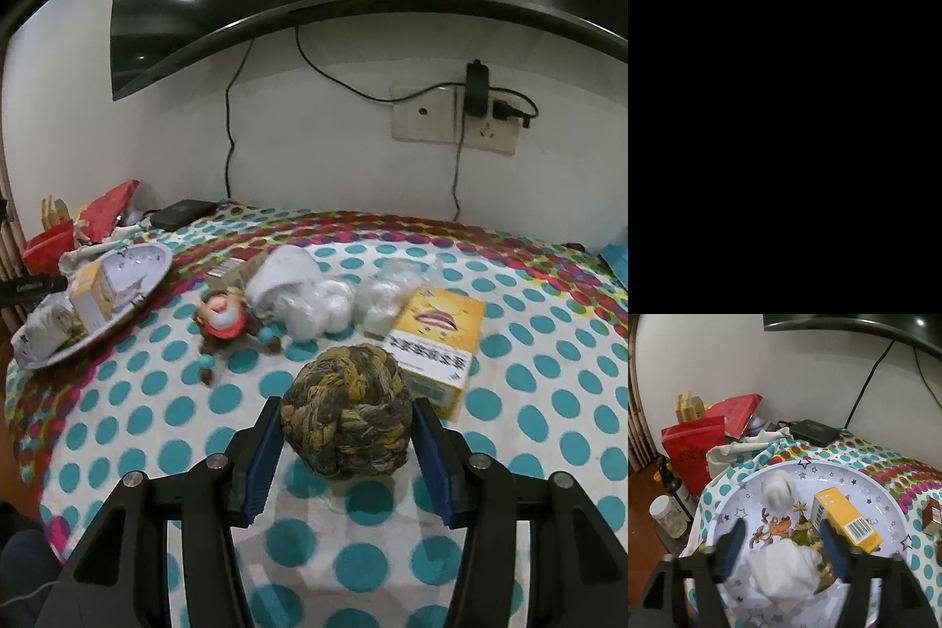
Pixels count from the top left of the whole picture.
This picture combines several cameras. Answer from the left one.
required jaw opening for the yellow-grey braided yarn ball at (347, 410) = 50 mm
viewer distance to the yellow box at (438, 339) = 169 mm
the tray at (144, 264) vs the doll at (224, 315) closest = the doll
